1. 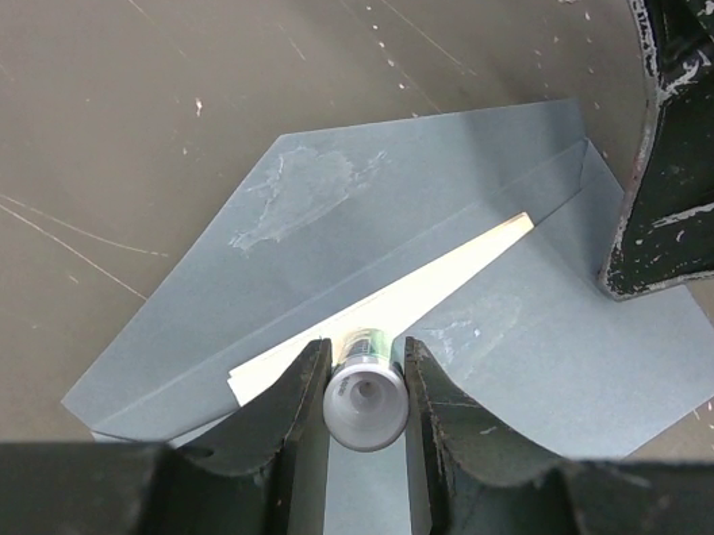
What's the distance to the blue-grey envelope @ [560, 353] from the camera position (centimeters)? 19.6
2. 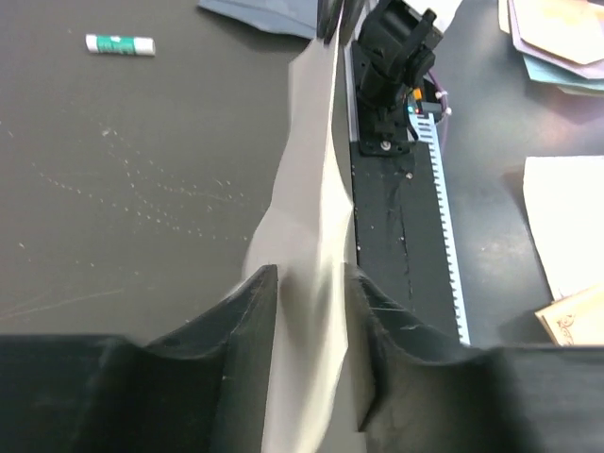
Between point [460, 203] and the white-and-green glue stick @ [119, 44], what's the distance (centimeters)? 49.8
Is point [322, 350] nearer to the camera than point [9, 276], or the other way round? point [322, 350]
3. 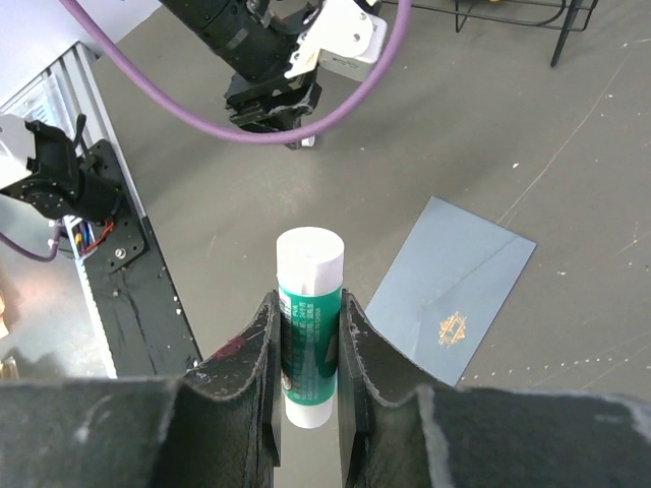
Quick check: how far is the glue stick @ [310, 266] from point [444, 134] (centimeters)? 36.6
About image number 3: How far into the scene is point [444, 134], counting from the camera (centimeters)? 42.5
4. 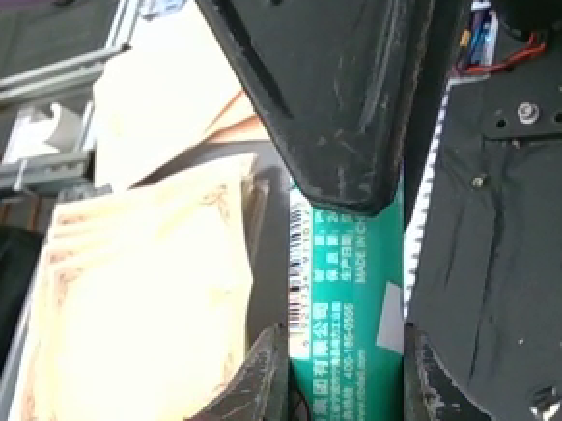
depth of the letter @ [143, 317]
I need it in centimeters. 61.4
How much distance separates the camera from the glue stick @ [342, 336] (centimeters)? 11.1
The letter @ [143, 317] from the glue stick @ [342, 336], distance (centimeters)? 52.0
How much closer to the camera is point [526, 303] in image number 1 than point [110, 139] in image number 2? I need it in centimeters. 25.2
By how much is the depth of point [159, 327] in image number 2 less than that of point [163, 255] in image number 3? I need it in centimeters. 12.7
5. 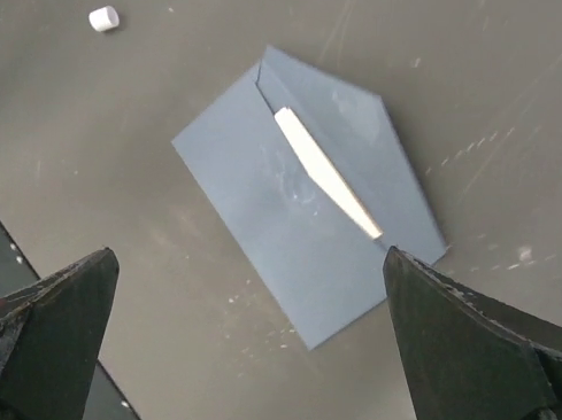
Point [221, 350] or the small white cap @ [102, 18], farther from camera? small white cap @ [102, 18]
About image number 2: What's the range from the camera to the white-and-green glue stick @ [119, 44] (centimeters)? 48.0
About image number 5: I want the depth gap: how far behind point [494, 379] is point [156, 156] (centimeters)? 32.7
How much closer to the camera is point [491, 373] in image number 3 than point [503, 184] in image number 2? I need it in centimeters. 14.8
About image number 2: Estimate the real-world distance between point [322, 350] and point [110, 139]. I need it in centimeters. 42.1
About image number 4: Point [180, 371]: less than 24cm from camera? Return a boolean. false
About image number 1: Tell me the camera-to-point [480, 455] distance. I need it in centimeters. 7.1
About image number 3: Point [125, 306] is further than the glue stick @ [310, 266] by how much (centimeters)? 40.3
